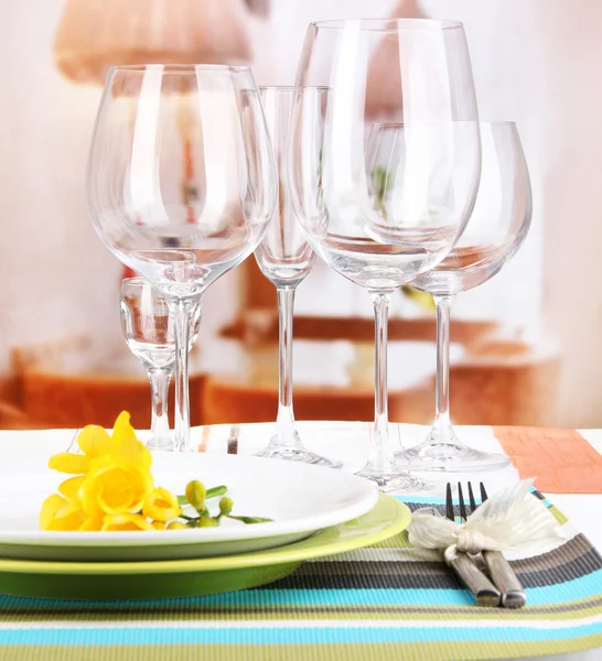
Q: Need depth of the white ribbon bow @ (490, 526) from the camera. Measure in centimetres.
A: Somewhere near 73.8 cm.
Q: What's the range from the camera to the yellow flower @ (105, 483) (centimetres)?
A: The camera is 71.1 cm from the yellow flower @ (105, 483).
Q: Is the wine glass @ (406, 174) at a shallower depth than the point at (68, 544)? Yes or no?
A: No.
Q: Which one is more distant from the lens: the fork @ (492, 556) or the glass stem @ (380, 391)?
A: The glass stem sits farther back.
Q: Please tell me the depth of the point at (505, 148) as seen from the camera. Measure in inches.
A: It's about 42.2 in away.
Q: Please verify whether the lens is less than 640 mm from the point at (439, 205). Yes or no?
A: No.
